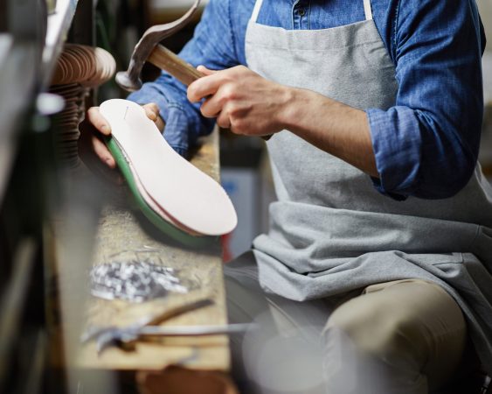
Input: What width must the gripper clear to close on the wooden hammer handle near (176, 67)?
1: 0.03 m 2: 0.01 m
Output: 1
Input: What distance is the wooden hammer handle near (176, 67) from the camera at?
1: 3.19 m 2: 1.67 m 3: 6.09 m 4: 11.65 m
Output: 2
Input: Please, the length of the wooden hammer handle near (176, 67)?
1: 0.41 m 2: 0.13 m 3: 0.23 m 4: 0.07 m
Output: 3
